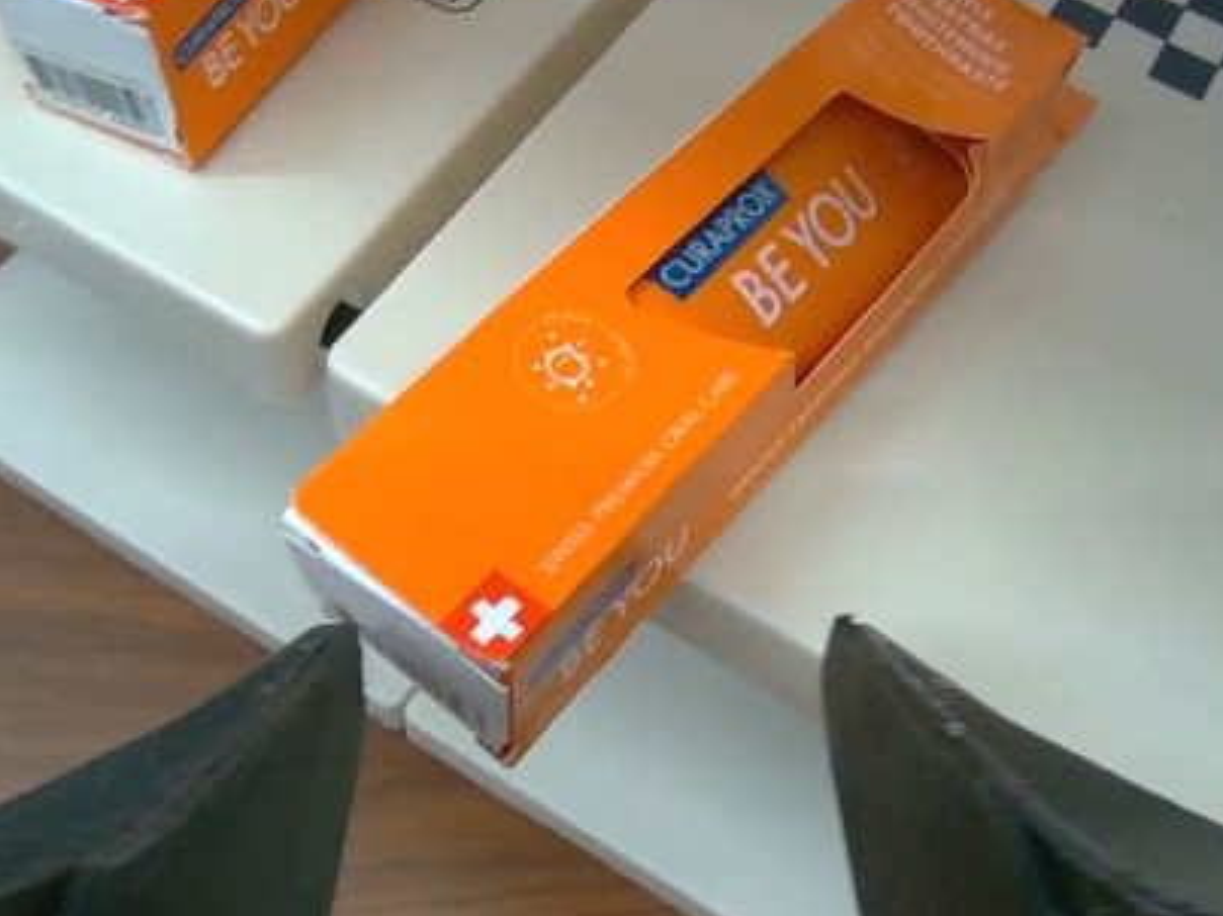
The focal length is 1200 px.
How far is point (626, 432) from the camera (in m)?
0.157
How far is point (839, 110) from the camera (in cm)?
19.9
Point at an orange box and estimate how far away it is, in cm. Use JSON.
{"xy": [526, 501], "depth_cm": 15.0}
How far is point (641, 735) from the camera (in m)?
0.385
